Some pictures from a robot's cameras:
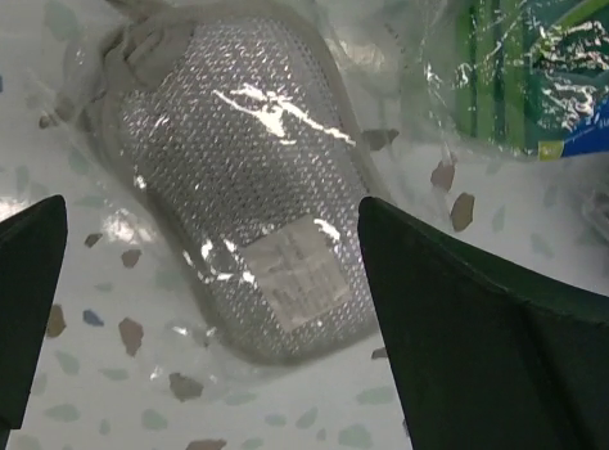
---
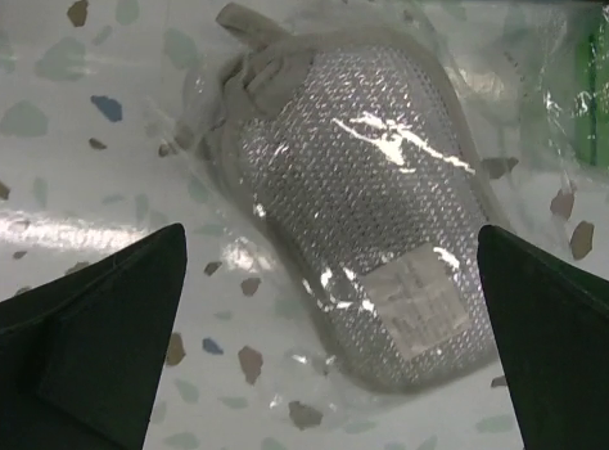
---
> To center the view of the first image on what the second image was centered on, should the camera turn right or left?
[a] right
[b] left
b
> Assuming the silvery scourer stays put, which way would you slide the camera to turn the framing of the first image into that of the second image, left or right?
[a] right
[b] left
b
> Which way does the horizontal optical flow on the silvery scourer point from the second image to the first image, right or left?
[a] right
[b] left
b
